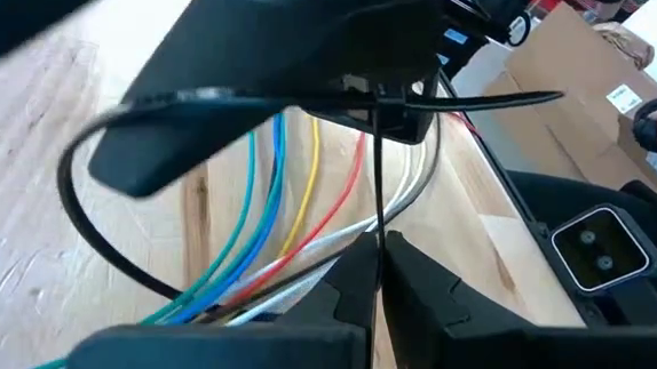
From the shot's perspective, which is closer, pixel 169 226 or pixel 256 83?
pixel 256 83

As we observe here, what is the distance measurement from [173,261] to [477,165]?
0.807 feet

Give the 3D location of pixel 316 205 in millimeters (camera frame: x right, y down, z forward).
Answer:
(-6, 10, 185)

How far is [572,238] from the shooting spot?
9.56 inches

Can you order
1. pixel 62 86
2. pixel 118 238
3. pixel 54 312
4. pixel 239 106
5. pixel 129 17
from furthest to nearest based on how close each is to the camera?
pixel 129 17 → pixel 62 86 → pixel 118 238 → pixel 54 312 → pixel 239 106

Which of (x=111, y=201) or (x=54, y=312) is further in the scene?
(x=111, y=201)

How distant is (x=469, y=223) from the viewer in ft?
0.79

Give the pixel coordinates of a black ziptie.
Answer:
(68, 191)

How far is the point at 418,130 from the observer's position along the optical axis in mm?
144

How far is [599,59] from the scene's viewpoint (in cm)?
202.0

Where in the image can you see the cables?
(277,193)

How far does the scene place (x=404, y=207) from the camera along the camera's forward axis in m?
0.22

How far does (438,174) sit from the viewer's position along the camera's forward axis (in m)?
0.26

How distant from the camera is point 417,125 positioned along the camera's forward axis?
14.1 cm

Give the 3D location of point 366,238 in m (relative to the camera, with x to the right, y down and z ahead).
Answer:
(0.010, 0.015, 0.100)

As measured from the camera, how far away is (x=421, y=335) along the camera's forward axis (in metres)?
0.07

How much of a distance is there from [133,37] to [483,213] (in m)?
0.24

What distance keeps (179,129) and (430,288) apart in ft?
0.18

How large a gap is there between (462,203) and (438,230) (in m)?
0.04
